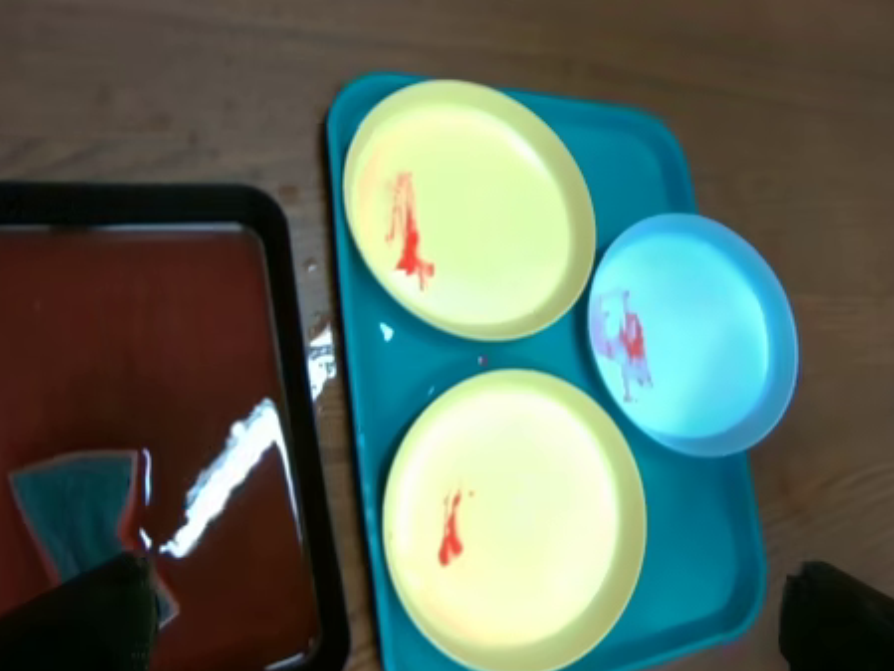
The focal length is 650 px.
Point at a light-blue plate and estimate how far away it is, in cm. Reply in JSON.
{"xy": [695, 327], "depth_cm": 51.3}
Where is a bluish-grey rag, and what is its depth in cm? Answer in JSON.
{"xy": [82, 506], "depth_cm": 29.6}
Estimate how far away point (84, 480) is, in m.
0.297
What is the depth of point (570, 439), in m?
0.448
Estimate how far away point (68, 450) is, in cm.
32.4
